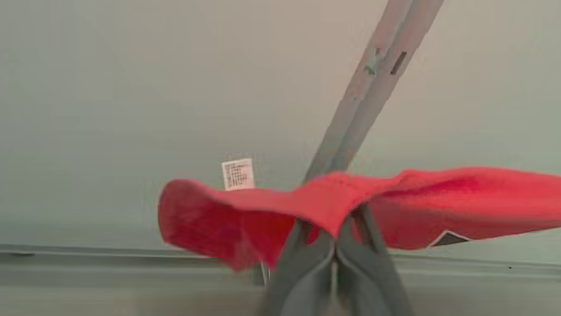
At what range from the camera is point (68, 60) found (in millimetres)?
359

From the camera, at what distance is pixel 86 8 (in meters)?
0.332

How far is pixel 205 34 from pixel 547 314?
1.662ft

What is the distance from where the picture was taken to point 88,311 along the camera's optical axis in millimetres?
343

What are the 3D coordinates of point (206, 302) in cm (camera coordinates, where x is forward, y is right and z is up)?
(37.6, -6.7, -13.5)

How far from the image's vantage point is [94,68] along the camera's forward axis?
36.7 centimetres

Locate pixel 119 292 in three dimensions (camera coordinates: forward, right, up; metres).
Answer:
(0.367, -0.142, -0.121)

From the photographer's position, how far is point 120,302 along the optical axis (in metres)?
0.358

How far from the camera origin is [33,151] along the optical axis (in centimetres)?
41.7

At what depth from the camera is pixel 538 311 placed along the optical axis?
450 millimetres

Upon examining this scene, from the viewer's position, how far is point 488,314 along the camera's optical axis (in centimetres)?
42.0

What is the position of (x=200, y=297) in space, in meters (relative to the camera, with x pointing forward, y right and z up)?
(0.381, -0.073, -0.132)

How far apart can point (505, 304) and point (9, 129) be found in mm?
560

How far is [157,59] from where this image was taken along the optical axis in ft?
1.252

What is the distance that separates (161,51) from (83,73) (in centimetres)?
7.0
